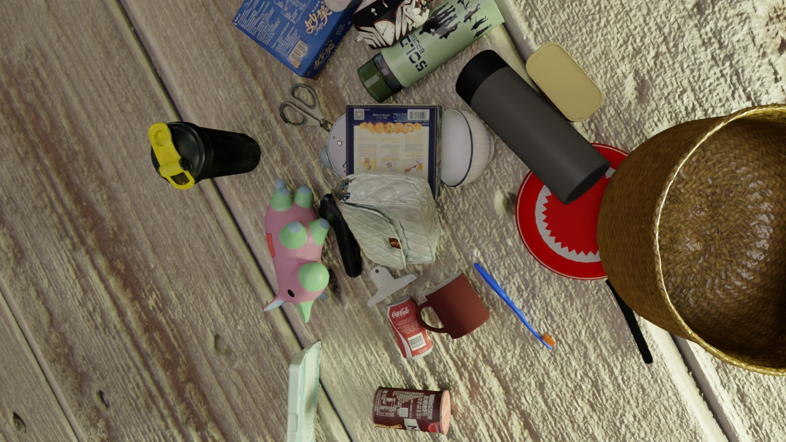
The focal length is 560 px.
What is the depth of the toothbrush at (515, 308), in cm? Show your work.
Edge pixels: (474, 263), (551, 349)
True size across the view ≈ 18.7 cm
Size in the image = √((551 - 474)² + (349 - 263)²) = 115 px
Distance = focal length × true size / size in the image = 560 × 18.7 / 115 = 91.1 cm
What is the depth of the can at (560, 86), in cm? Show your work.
Edge pixels: (535, 50), (592, 114)
True size across the view ≈ 12.3 cm
Size in the image = √((592 - 535)² + (114 - 50)²) = 86 px
Distance = focal length × true size / size in the image = 560 × 12.3 / 86 = 80.1 cm
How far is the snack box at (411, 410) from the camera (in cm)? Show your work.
Edge pixels: (372, 408), (451, 412)
True size across the view ≈ 13.3 cm
Size in the image = √((451 - 372)² + (412 - 408)²) = 79 px
Distance = focal length × true size / size in the image = 560 × 13.3 / 79 = 94.3 cm
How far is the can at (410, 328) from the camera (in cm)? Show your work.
Edge pixels: (397, 301), (420, 357)
True size across the view ≈ 10.2 cm
Size in the image = √((420 - 397)² + (357 - 301)²) = 61 px
Distance = focal length × true size / size in the image = 560 × 10.2 / 61 = 93.6 cm
